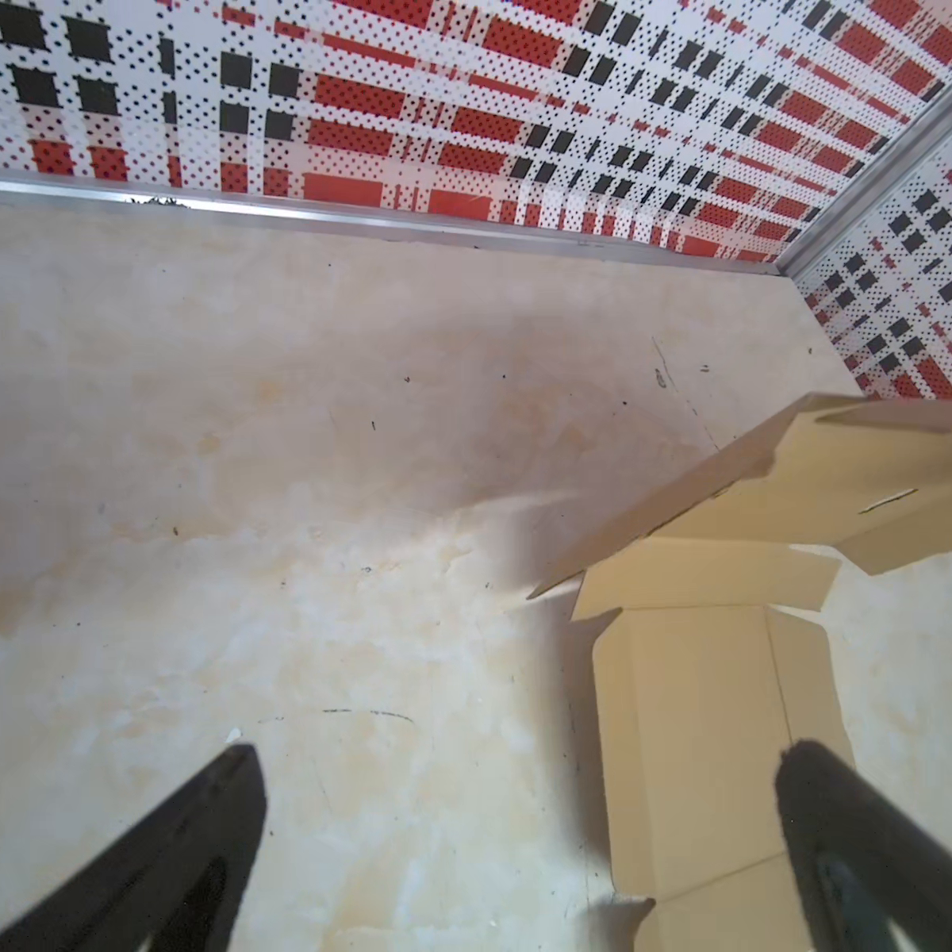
Prompt: lateral offset of the box at [896, 481] from the gripper fingers in millimeters?
Response: Right: 195 mm

Prompt: What's the approach-axis offset to the box at [896, 481] from the fingertips in millimeters?
Response: About 182 mm

